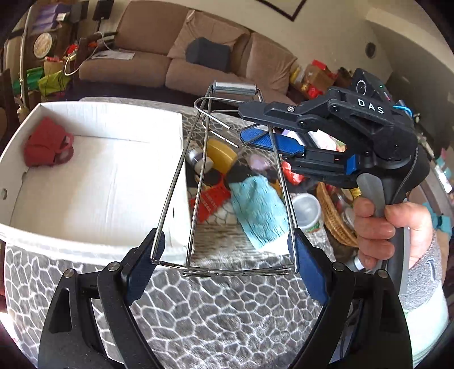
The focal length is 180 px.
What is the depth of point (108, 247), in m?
0.15
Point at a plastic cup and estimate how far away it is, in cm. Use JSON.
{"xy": [306, 205], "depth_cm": 39.1}
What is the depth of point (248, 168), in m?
0.52
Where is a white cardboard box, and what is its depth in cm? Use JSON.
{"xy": [92, 208], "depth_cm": 25.2}
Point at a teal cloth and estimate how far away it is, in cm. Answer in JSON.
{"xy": [259, 208], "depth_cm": 39.8}
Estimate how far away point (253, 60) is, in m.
1.31
